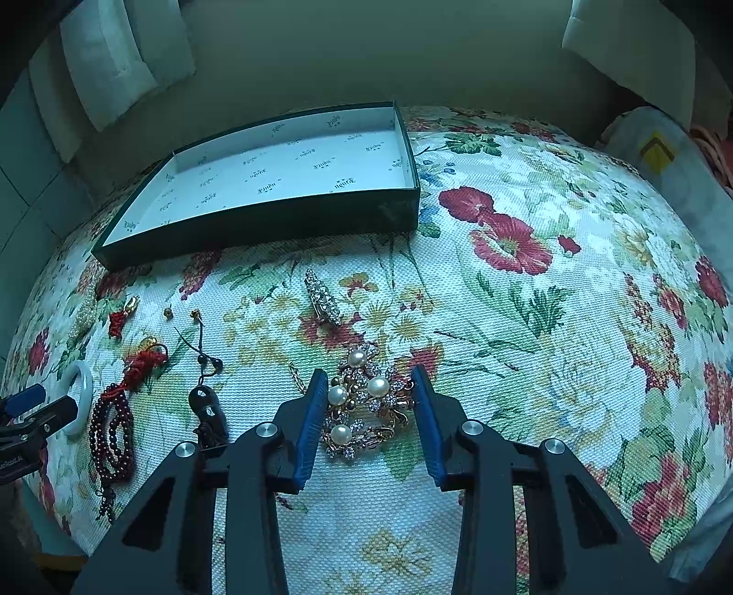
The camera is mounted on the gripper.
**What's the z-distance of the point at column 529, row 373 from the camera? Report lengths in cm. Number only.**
12.7

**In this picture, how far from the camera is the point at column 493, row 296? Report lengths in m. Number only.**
0.155

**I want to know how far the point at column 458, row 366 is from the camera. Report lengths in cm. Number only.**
13.4

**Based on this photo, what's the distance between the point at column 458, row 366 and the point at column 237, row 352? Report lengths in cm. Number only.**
12.2

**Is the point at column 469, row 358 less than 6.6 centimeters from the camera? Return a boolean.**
false

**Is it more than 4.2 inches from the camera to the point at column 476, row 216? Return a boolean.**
true

